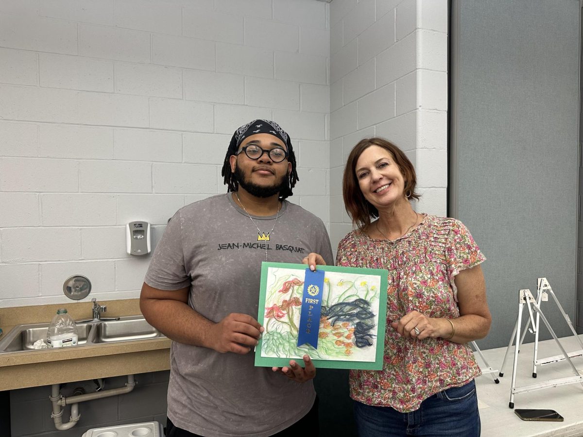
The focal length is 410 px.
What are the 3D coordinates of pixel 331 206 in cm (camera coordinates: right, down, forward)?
(29, -9, 298)

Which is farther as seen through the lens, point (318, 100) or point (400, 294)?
point (318, 100)

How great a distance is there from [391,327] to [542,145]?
1705 mm

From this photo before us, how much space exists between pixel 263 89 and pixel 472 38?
1.31 m

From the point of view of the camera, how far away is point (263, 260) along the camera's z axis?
1.37 meters

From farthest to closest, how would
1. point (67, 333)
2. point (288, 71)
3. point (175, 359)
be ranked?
1. point (288, 71)
2. point (67, 333)
3. point (175, 359)

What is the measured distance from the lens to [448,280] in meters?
1.31

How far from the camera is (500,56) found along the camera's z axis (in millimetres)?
2254

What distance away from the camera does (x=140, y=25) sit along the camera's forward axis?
8.27ft

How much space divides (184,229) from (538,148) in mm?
2062

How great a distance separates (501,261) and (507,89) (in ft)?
3.13

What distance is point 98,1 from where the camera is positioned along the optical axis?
2434 mm

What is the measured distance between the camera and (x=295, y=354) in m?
1.24

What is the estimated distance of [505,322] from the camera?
7.64ft

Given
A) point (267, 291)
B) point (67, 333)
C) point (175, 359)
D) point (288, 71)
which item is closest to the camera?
point (267, 291)

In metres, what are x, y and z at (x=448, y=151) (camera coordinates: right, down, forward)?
(0.83, -0.36, 2.19)

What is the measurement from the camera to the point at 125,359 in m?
2.08

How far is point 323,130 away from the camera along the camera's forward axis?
9.71ft

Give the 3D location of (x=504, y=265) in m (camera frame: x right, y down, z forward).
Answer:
(1.19, 0.26, 2.30)

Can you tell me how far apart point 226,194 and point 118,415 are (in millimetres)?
1841

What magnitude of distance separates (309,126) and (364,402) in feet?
6.64

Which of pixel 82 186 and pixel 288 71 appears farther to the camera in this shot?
pixel 288 71

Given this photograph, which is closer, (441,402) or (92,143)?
(441,402)
